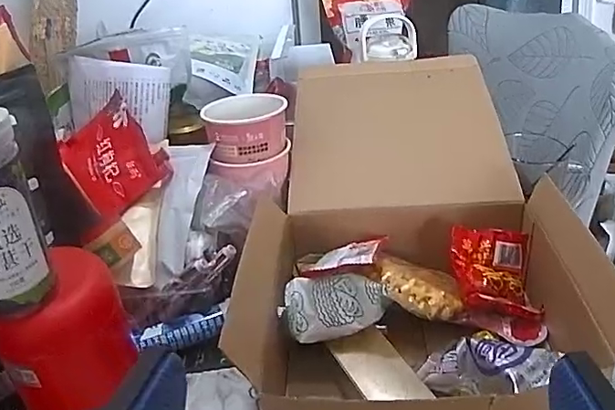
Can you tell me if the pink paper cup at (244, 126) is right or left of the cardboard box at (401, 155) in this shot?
Left.
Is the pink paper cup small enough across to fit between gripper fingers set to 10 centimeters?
Yes.
